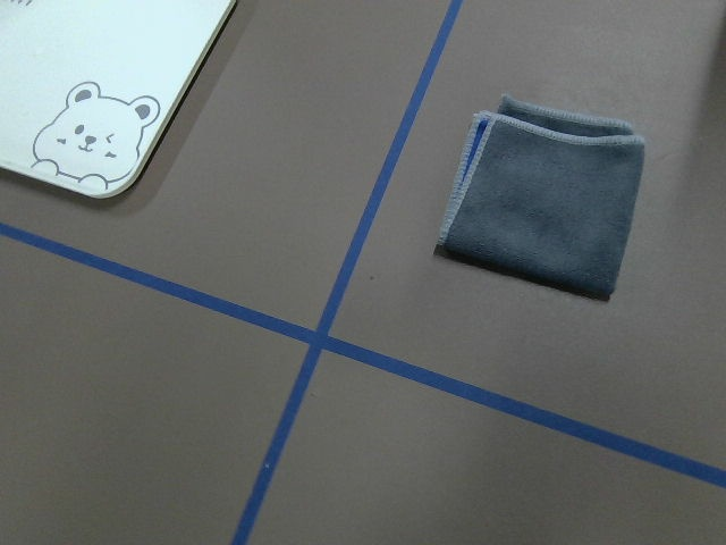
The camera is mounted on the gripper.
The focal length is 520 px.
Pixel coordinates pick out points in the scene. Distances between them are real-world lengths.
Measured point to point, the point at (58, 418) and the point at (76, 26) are 0.399 m apart.
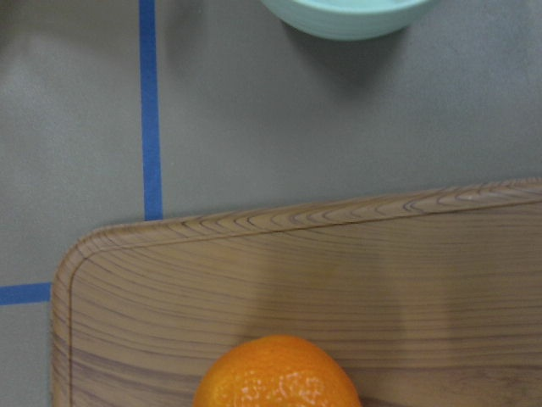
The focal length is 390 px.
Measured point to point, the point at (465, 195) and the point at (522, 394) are 0.101 m apart.
